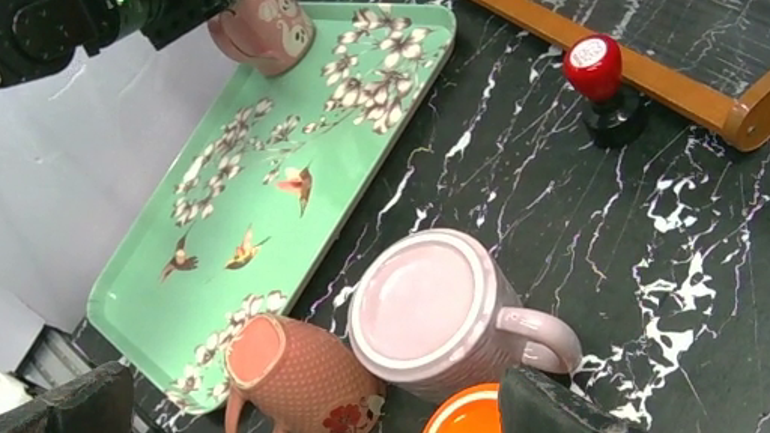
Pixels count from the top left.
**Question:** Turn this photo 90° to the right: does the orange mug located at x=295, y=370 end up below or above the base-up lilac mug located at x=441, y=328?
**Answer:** above

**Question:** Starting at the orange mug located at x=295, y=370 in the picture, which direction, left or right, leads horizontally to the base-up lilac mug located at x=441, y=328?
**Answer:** right

